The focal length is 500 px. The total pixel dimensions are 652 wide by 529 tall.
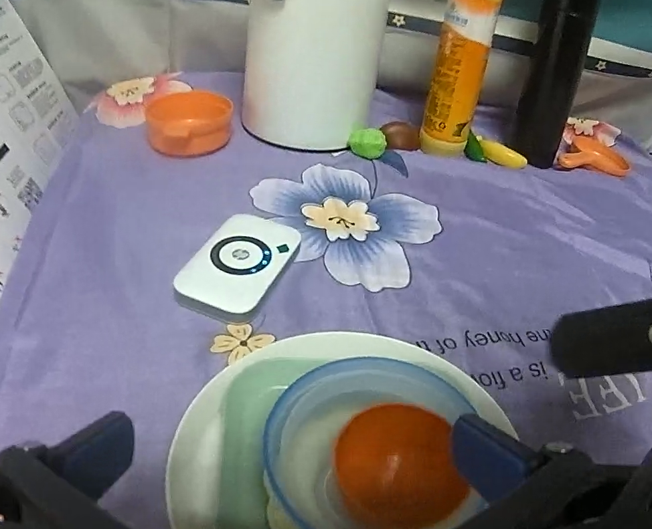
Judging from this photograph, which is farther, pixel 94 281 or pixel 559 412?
pixel 94 281

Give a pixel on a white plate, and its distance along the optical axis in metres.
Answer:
(189, 469), 0.223 metres

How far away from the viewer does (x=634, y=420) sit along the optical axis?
0.295 meters

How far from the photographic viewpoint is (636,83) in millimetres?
588

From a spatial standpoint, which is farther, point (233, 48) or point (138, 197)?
point (233, 48)

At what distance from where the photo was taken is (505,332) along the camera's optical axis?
349mm

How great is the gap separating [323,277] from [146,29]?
436mm

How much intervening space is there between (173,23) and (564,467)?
2.087 feet

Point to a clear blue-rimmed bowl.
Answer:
(285, 436)

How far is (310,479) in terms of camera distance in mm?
195

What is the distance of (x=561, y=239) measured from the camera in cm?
45.5

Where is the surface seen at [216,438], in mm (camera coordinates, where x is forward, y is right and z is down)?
(240, -56, 90)

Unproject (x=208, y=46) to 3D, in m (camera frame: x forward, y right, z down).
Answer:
(0.584, -0.146, -0.283)

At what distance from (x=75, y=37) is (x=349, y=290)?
0.516 meters

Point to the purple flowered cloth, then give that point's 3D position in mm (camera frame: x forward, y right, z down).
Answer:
(521, 243), at (439, 183, -22)

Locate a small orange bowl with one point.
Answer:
(394, 469)

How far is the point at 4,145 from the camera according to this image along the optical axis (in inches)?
16.26

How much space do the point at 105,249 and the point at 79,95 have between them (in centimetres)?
37.0

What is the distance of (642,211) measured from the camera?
53.6 centimetres

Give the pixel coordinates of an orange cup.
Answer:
[189,124]

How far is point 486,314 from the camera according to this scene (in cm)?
36.0

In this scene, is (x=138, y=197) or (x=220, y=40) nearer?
(x=138, y=197)

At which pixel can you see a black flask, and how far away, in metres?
(555, 75), 0.505 metres
